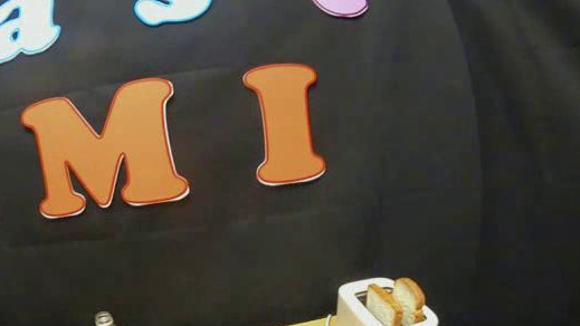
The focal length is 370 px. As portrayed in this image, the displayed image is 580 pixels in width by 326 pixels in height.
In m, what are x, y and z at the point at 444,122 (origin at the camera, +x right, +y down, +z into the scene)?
(0.428, -0.141, 0.922)

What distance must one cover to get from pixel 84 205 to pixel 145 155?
0.197 meters

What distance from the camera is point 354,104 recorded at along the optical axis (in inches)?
33.77

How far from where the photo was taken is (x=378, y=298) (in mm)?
529

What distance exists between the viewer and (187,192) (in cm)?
76.7

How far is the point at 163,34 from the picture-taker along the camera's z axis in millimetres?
732

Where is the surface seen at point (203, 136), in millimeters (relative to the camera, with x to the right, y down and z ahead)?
(-186, -68, 769)

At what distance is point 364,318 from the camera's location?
50.7 cm

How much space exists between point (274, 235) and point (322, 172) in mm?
202

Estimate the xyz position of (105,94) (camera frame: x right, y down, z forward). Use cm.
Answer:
(-39.6, -18.9, 70.7)

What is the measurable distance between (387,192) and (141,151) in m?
0.602

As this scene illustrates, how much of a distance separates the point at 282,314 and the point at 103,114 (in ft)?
2.334

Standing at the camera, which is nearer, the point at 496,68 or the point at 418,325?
the point at 418,325

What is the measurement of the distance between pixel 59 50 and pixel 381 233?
93.7 centimetres

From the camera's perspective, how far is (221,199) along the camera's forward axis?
2.583ft

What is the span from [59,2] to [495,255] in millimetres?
1359

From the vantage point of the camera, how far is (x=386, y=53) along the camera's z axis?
2.878ft

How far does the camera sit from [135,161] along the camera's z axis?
72.9 cm

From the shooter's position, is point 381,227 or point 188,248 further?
point 381,227

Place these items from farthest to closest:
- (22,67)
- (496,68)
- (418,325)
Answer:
(496,68) > (22,67) > (418,325)

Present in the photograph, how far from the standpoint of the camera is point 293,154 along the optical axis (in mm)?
821

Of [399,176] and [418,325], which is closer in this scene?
[418,325]

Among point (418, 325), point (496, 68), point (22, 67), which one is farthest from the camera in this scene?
point (496, 68)
